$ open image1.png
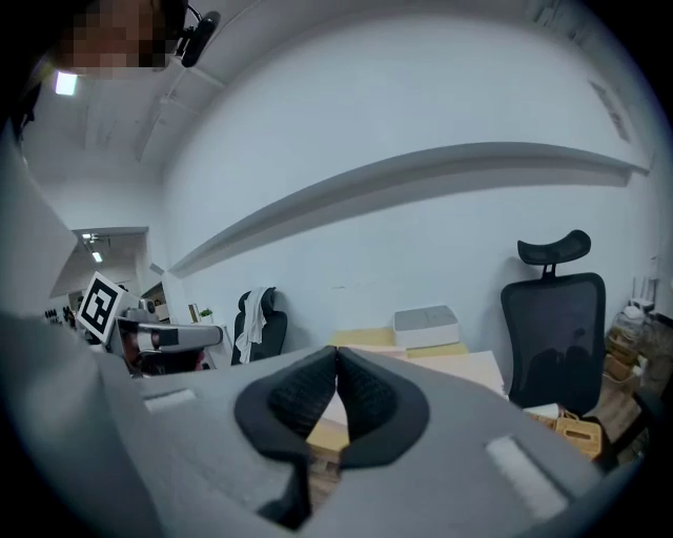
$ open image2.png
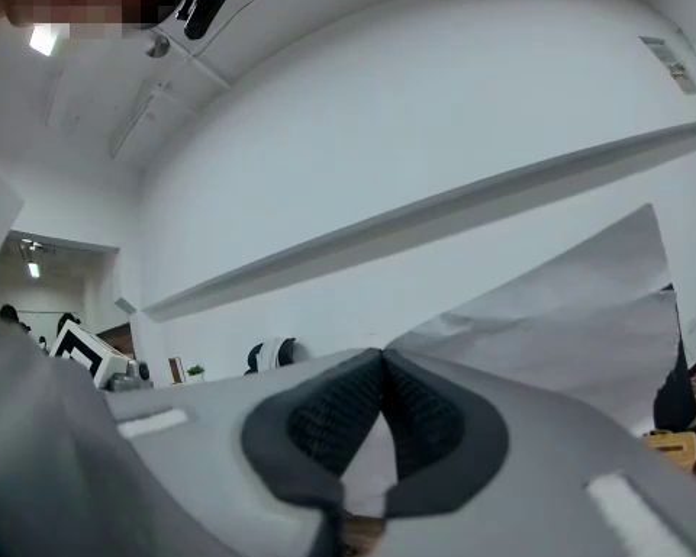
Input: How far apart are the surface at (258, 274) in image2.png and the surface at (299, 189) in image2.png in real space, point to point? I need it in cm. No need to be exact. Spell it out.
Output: sixty-three centimetres
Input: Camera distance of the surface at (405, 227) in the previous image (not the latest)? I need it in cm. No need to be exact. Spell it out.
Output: seventy-three centimetres
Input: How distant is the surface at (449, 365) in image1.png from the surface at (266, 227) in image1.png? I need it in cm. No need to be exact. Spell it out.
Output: one hundred twenty-one centimetres
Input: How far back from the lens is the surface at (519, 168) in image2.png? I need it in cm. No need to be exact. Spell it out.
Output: sixty-seven centimetres
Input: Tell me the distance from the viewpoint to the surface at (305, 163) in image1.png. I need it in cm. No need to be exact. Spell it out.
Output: sixty-nine centimetres
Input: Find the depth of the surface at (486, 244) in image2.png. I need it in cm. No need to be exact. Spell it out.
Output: eighty-seven centimetres
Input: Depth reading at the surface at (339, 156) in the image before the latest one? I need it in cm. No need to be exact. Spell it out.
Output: sixty-three centimetres
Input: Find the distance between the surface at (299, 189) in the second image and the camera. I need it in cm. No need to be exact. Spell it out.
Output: one hundred eight centimetres
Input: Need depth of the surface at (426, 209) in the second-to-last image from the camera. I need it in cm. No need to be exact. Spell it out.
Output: sixty-eight centimetres
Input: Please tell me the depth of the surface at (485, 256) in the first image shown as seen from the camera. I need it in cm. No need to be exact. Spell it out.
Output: sixty-one centimetres
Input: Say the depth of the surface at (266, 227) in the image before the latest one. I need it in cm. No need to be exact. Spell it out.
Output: one hundred two centimetres
